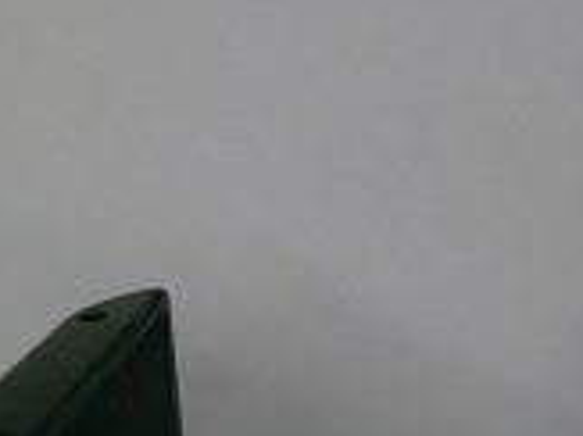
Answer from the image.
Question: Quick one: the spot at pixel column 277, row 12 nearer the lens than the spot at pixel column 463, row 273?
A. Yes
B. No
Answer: B.

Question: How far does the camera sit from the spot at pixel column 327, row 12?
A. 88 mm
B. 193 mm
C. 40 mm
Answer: B.

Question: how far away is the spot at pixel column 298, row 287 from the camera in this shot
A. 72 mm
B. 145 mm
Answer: B.

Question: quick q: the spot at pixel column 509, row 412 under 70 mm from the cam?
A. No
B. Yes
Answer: A.

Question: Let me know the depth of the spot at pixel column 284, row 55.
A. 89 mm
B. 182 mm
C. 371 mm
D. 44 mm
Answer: B.

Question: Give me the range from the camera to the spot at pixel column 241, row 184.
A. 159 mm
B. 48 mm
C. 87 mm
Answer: A.

